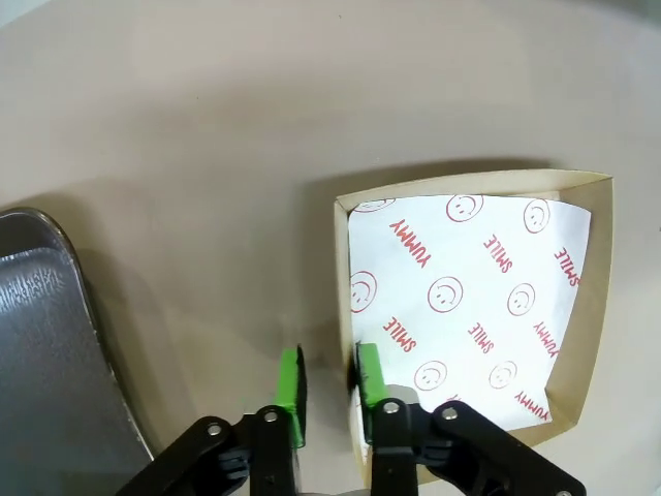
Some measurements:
deeper of the surface at (592, 128) and the surface at (72, 29): The surface at (592, 128).
distance between the surface at (86, 122) and the empty lined box @ (465, 300): 19.1 cm.
the empty lined box @ (465, 300) z-depth: 16.8 cm.
the surface at (86, 122)-the surface at (180, 448) closer to camera: The surface at (180, 448).
the surface at (180, 448) distance from the surface at (72, 29): 17.8 cm.
camera proximity the surface at (250, 32) vs the surface at (592, 401): The surface at (250, 32).
the surface at (147, 322) camera distance: 15.4 cm.
